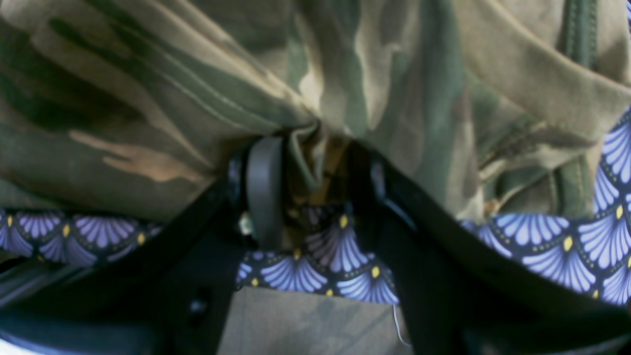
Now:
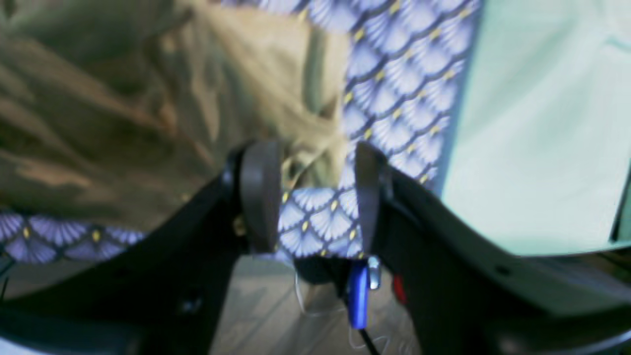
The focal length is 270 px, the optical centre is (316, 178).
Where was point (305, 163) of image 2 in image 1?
[546, 165]
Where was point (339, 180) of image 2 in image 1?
[598, 201]
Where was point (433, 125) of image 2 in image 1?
out of view
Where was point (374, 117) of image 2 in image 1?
out of view
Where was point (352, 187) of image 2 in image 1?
[612, 215]
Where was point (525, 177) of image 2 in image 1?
out of view
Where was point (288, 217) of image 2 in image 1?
hidden
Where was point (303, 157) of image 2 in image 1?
[545, 154]
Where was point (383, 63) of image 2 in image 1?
out of view
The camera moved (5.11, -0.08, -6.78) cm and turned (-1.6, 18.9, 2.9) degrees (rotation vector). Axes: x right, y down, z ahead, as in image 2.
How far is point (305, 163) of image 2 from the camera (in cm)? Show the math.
In image 1: (546, 165)
Lens distortion: small
Corrected for the turn = (546, 165) rotated by (1.6, -18.9, -2.9) degrees = (422, 153)
Shift in x = 422 - 305 = 117 px
Pixels from centre = 422 - 316 = 106 px
Depth = (focal length · move right - pixels from centre · move ahead) / shift = (270 · 5.11 - 106 · (-6.78)) / 117 = (1379.7 - (-718.68)) / 117 = 2098.38 / 117 = 17.9 cm
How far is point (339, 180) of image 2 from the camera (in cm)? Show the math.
In image 1: (598, 201)
Lens distortion: small
Corrected for the turn = (598, 201) rotated by (1.6, -18.9, -2.9) degrees = (456, 180)
Shift in x = 456 - 339 = 117 px
Pixels from centre = 456 - 316 = 140 px
Depth = (focal length · move right - pixels from centre · move ahead) / shift = (270 · 5.11 - 140 · (-6.78)) / 117 = (1379.7 - (-949.2)) / 117 = 2328.9 / 117 = 19.9 cm
